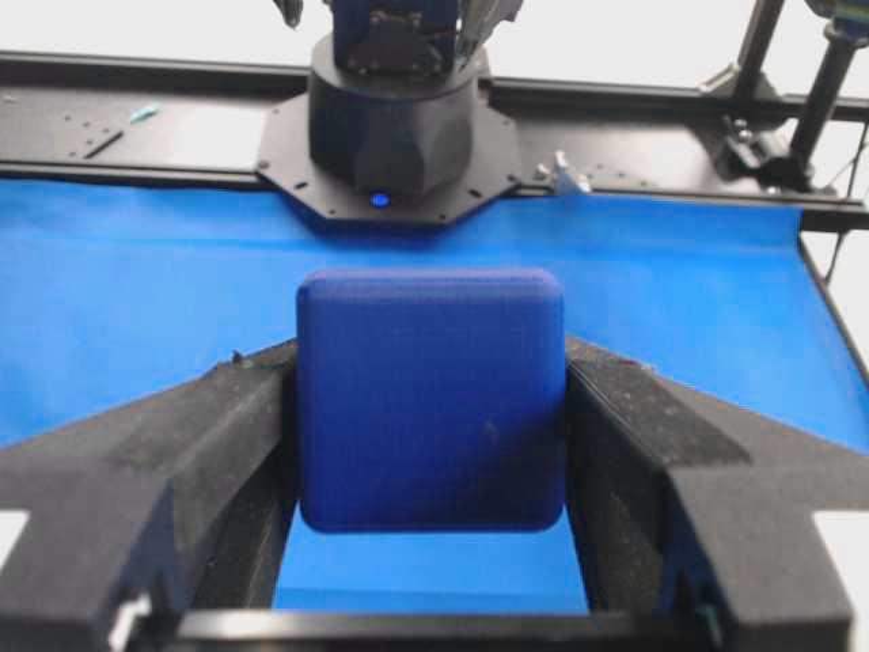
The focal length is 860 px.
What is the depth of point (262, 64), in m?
0.771
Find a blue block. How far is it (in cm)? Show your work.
Location: (429, 390)
Edge pixels: (299, 400), (562, 398)
Span in the image = sqrt((562 - 299)^2 + (400 - 398)^2) = 263 px
Real span ≈ 4.2 cm
Depth = focal length * real span / span in the image = 860 * 4.2 / 263 = 13.7 cm
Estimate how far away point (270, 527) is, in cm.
13.9
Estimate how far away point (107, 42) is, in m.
0.823
